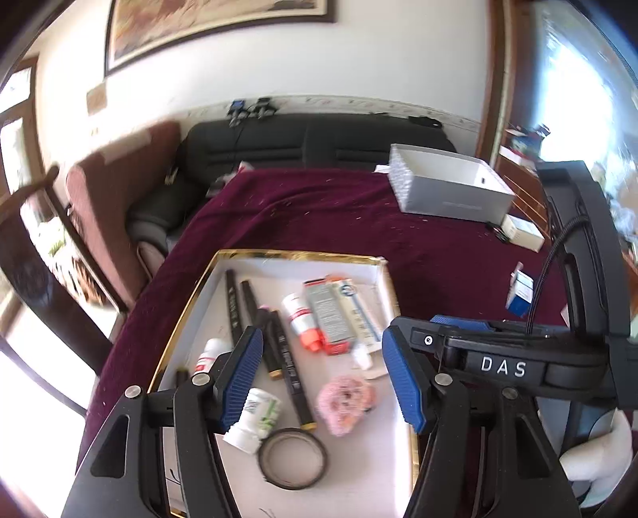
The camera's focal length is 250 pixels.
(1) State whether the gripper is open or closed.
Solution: Open
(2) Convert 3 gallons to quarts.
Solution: 12 quarts
(3) Find which of the tape roll at x=293, y=458 and the gold-rimmed white tray at x=303, y=255 lies farther from the camera.
Solution: The gold-rimmed white tray.
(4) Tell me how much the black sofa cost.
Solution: Can't tell from the photo
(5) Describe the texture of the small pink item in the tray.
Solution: Fluffy or fuzzy
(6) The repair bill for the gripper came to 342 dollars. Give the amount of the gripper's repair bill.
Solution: The repair bill was 342 dollars.
(7) What depth does the camera see the pink fluffy ball at x=345, y=405 at?
Solution: ~0.181 metres.
